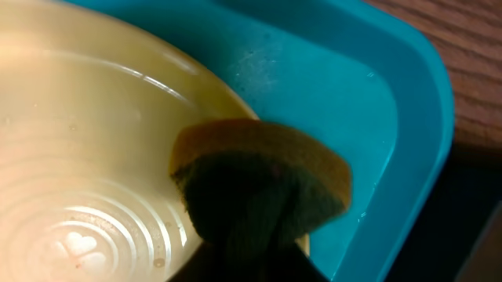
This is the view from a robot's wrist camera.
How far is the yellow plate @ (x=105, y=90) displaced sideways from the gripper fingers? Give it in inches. left by 1.9
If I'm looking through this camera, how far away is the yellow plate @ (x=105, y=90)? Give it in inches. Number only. 3.4
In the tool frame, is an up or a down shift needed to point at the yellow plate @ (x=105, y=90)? up
